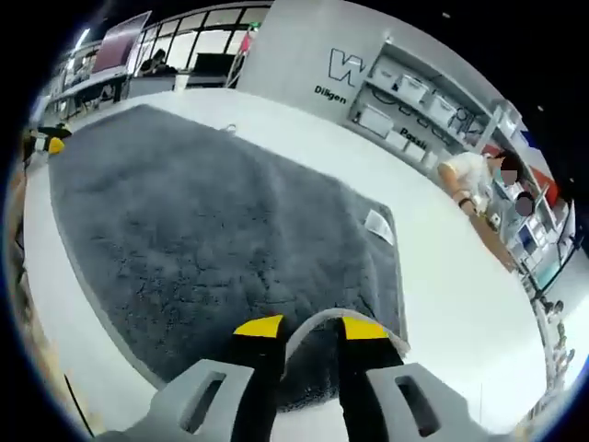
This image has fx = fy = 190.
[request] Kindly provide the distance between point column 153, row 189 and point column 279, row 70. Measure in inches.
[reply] Close to 113.6 in.
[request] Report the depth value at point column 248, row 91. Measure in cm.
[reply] Roughly 225.7 cm.
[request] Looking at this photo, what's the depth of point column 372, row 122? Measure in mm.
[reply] 1930 mm or so.
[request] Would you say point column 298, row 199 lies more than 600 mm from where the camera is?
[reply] No.
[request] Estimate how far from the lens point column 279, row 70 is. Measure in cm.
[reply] The depth is 204.0 cm.
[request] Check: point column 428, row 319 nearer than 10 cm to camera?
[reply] No.
